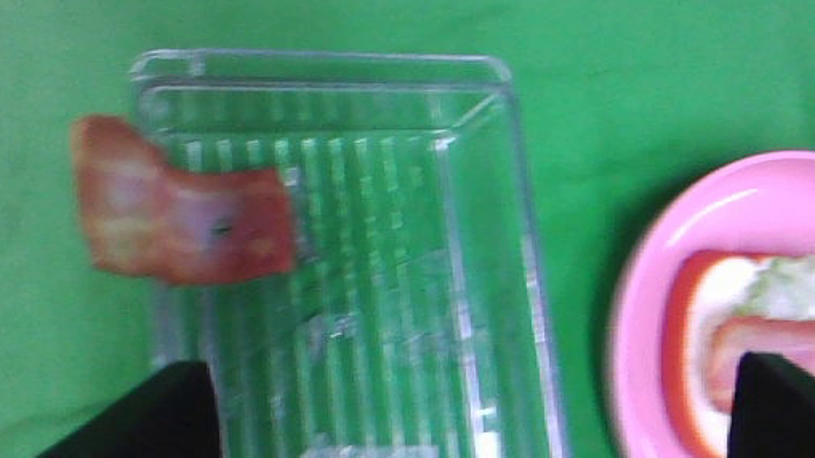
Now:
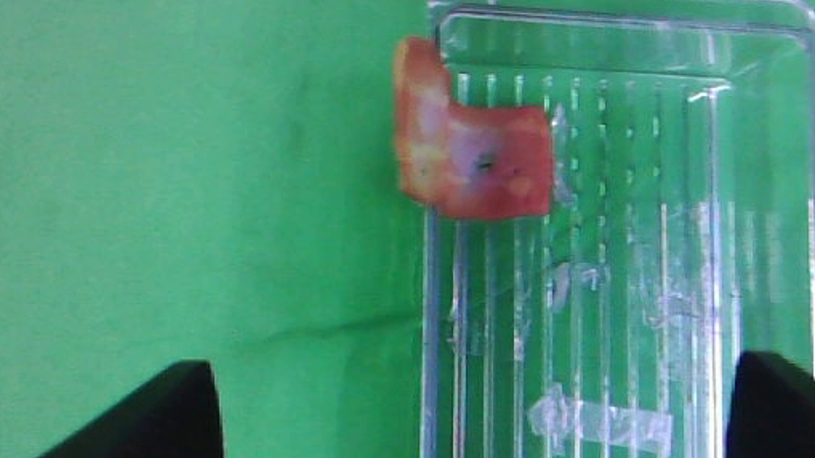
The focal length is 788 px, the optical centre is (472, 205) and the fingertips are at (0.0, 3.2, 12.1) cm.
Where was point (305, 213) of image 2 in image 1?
[32, 298]
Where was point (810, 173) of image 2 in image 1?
[521, 211]
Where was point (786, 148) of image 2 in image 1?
[508, 189]
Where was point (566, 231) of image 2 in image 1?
[313, 285]
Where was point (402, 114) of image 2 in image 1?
[86, 191]
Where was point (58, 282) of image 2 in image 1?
out of view
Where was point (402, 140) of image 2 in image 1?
[88, 217]
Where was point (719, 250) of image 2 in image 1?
[464, 286]
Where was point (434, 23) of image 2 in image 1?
[134, 97]
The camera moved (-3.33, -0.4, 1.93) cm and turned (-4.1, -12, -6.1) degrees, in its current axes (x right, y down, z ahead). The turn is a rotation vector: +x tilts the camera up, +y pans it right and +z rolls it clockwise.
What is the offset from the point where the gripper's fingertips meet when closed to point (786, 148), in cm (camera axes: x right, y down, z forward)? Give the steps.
Match in image 1: (508, 189)
Lens distortion: small
Corrected for the turn = (508, 189) rotated by (4.1, 12, 6.1) degrees = (682, 144)
Parallax in x = 682 - 786 = -104 px
Pixels from centre = 682 - 472 = 210 px
Depth = (focal length * move right - pixels from centre * move ahead) / parallax = (788 * (-3.33) - 210 * 1.93) / (-104) = (-2624.04 - 405.3) / (-104) = -3029.34 / (-104) = 29.1 cm
Right of the camera = (x - centre x) * depth / focal length = (786 - 472) * 29.1 / 788 = 11.6 cm
Down from the camera = (y - centre y) * depth / focal length = (148 - 205) * 29.1 / 788 = -2.1 cm
From the fingertips = (right, down, depth) - fingertips = (11.6, -2.1, 29.1) - (0.0, 3.2, 12.1) = (11.6, -5.3, 17.0) cm
Between the fingers? no
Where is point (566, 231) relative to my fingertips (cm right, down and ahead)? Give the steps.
Match in image 1: (313, 285)
Lens distortion: small
Corrected for the turn = (313, 285) rotated by (4.1, 12, 6.1) degrees = (476, 219)
Parallax in x = 476 - 566 = -90 px
Pixels from centre = 476 - 472 = 4 px
Depth = (focal length * move right - pixels from centre * move ahead) / parallax = (788 * (-3.33) - 4 * 1.93) / (-90) = (-2624.04 - 7.72) / (-90) = -2631.76 / (-90) = 29.2 cm
Right of the camera = (x - centre x) * depth / focal length = (566 - 472) * 29.2 / 788 = 3.5 cm
Down from the camera = (y - centre y) * depth / focal length = (231 - 205) * 29.2 / 788 = 1.0 cm
From the fingertips = (right, down, depth) - fingertips = (3.5, 1.0, 29.2) - (0.0, 3.2, 12.1) = (3.5, -2.2, 17.1) cm
Between the fingers? no
